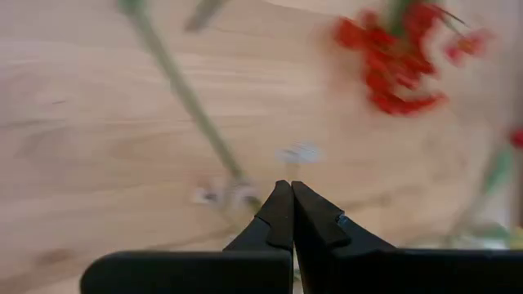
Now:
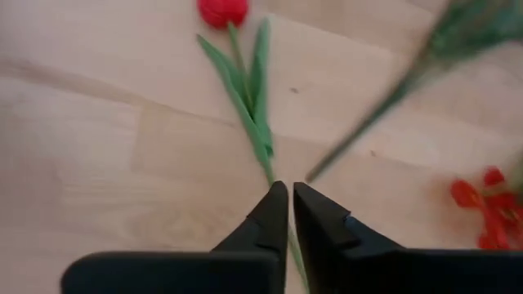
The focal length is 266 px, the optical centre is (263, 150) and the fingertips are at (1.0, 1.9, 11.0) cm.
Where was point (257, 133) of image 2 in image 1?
out of view
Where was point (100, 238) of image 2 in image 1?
out of view
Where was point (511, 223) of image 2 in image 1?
[389, 56]
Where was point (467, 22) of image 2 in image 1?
out of view
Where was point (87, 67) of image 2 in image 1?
out of view
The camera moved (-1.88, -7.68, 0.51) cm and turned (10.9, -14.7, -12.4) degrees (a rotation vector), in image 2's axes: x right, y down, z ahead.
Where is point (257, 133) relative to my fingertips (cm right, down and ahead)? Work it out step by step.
Match in image 1: out of view, so can't triangulate
Depth ≈ 19.3 cm
Right of the camera = (x - centre x) · depth / focal length = (257 - 263) · 19.3 / 266 = -0.4 cm
Down from the camera = (y - centre y) · depth / focal length = (133 - 150) · 19.3 / 266 = -1.2 cm
From the fingertips = (right, down, depth) - fingertips = (-0.4, -1.2, 19.3) - (1.0, 1.9, 11.0) = (-1.4, -3.1, 8.3) cm
Is that point where the fingertips would close? no
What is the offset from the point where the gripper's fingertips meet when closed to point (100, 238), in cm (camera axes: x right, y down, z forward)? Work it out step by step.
Match in image 1: out of view, so can't triangulate
Depth ≈ 17.9 cm
Right of the camera ≈ -11.2 cm
Down from the camera ≈ 6.1 cm
From the fingertips = (right, down, depth) - fingertips = (-11.2, 6.1, 17.9) - (1.0, 1.9, 11.0) = (-12.2, 4.2, 6.9) cm
Is that point where the fingertips would close? no
